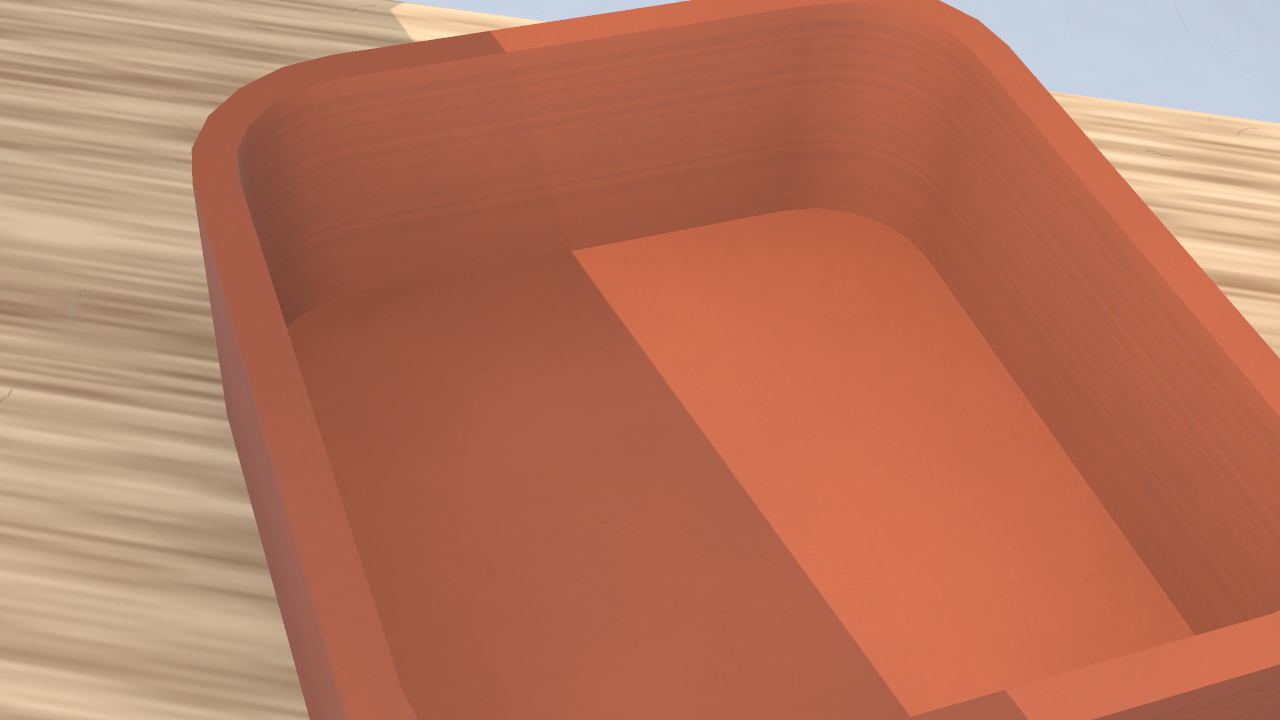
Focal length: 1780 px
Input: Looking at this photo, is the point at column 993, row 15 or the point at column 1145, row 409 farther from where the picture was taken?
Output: the point at column 993, row 15
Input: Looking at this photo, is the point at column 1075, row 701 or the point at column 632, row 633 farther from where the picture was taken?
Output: the point at column 632, row 633
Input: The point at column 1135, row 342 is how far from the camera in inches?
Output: 9.8 inches
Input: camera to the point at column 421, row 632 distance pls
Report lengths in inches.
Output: 9.5 inches
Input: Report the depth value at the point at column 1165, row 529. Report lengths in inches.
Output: 9.9 inches
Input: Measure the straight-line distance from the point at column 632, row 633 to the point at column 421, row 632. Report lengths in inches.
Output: 1.1 inches
